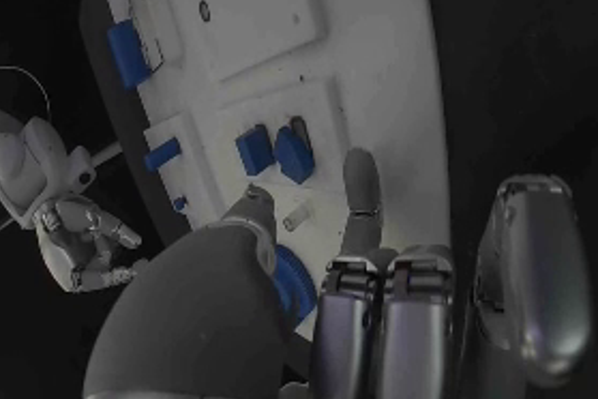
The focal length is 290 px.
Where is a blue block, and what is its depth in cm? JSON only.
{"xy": [294, 155], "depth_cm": 15.9}
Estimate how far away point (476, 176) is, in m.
0.116
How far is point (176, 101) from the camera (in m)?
0.279
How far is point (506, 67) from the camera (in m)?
0.088
